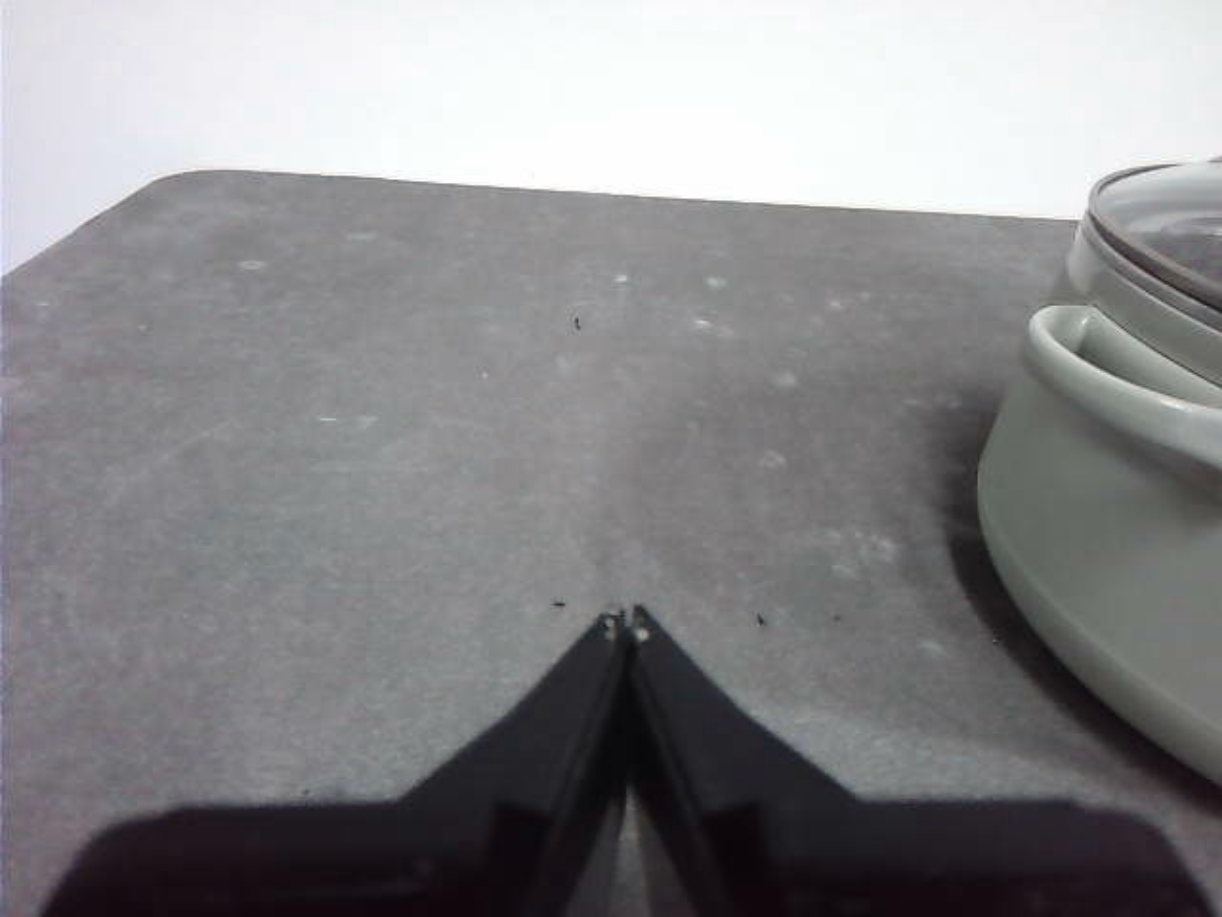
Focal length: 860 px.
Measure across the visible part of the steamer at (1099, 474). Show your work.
Actual size ~ 17.3 cm
Edges: (1099, 180), (1099, 698)
Size in pixels = 698 - 180 = 518 px
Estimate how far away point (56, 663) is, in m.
0.269
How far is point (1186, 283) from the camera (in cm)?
22.5
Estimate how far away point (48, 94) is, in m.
0.677
